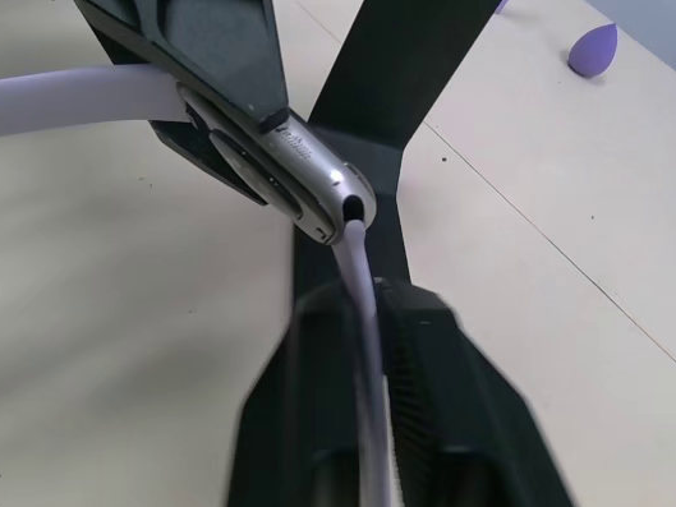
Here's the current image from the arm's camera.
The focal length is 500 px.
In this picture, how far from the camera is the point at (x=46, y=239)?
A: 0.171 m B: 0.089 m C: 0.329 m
A: 0.171 m
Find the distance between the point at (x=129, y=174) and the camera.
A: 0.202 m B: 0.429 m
A: 0.202 m
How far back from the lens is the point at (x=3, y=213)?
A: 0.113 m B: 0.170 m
B: 0.170 m
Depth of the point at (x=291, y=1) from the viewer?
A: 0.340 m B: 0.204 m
A: 0.340 m
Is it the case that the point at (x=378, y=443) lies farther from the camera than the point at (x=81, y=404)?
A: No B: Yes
A: No
